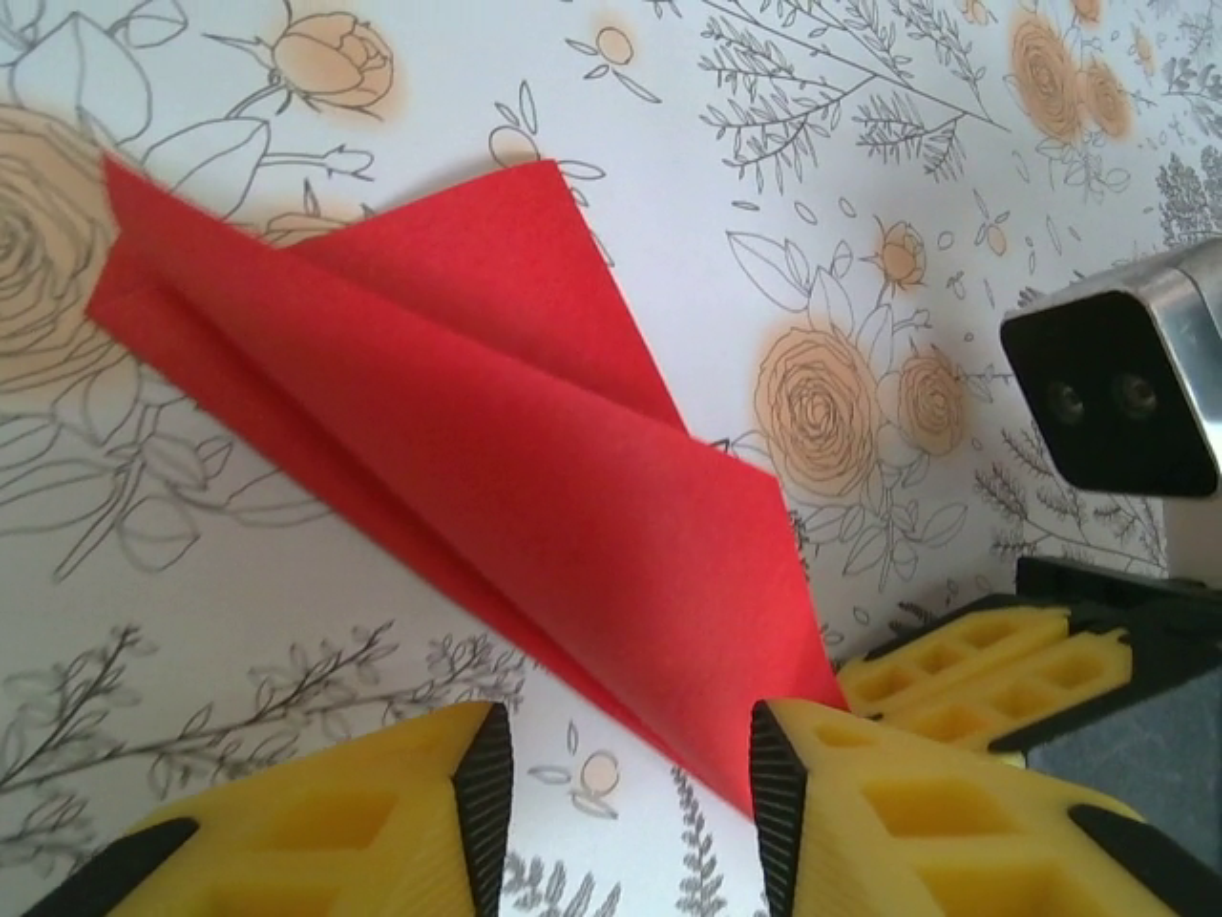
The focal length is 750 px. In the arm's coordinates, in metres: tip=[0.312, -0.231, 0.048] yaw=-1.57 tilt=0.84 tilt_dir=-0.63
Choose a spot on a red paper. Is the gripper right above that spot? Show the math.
Red paper: at (440, 362)
Spot straight below the gripper: (517, 704)
Gap right in the picture ≈ -0.019 m
Gap up in the picture ≈ 0.052 m
Picture right, in the arm's axes = (cos(yaw), sin(yaw)) = (cos(-1.57), sin(-1.57)) = (0.001, -1.000)
Picture up, in the arm's axes = (-sin(yaw), cos(yaw)) = (1.000, 0.001)
Move = gap right × picture right + gap up × picture up = -0.019 × (0.001, -1.000) + 0.052 × (1.000, 0.001) = (0.052, 0.019) m
New position = tip + move = (0.312, -0.231) + (0.052, 0.019) = (0.364, -0.212) m
Length of the move = √(0.052² + 0.019²) = 0.055 m
Lined up (within 0.02 m)? 0.055 ≥ 0.02, so no
